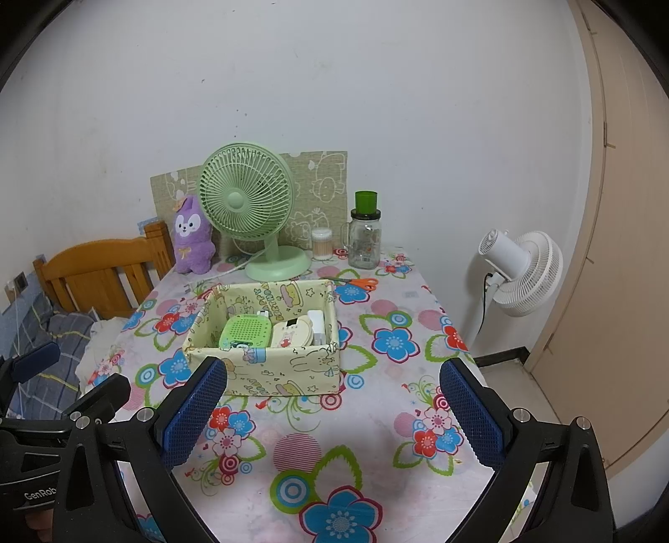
* **the spot at (x=461, y=400) camera range:** 85 millimeters
* **estimated 3D distance, the spot at (x=253, y=380) to the spot at (x=243, y=219):** 321 millimeters
* **lens-to-spot at (x=372, y=365) distance:** 375 millimeters
* **the spot at (x=243, y=219) distance from viewpoint:** 482 millimeters
* **which farther the spot at (x=389, y=475) vs the spot at (x=514, y=238):** the spot at (x=514, y=238)
* **more distant: the spot at (x=253, y=380) or the spot at (x=459, y=231):** the spot at (x=459, y=231)
